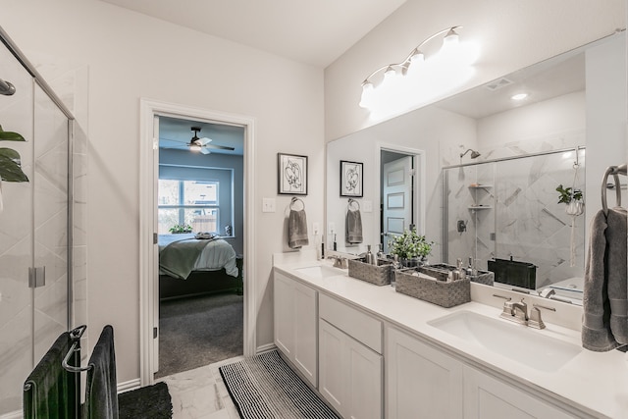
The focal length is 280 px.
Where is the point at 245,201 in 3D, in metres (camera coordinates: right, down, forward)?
(-0.58, -0.07, 2.37)

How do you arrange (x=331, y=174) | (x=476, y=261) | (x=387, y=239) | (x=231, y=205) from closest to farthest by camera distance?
(x=476, y=261) < (x=387, y=239) < (x=331, y=174) < (x=231, y=205)

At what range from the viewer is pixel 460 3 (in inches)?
60.1

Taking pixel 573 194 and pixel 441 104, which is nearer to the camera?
pixel 573 194

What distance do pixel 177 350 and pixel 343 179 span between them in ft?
6.94

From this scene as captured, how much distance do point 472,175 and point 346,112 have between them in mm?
1277

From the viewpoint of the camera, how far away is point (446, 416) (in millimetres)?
994

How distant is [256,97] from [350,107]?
0.82 m

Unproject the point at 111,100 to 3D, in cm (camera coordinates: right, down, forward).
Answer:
(-137, -74, 188)

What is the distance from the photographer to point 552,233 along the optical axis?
3.94 ft

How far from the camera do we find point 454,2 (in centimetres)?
155

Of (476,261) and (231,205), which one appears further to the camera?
(231,205)

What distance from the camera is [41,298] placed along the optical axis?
4.63ft

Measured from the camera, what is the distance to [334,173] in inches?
102

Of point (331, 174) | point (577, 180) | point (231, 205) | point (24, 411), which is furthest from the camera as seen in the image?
point (231, 205)

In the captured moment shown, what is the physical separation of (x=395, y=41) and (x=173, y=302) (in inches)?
152

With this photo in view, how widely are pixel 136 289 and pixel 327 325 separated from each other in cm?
137

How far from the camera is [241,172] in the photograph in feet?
20.8

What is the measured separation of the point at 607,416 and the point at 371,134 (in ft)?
6.23

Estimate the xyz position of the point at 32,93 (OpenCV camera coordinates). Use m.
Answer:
(-1.34, -0.55, 1.32)

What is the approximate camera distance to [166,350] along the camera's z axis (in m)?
2.44

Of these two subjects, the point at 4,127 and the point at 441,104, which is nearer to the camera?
the point at 4,127

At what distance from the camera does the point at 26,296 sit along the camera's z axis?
128 centimetres
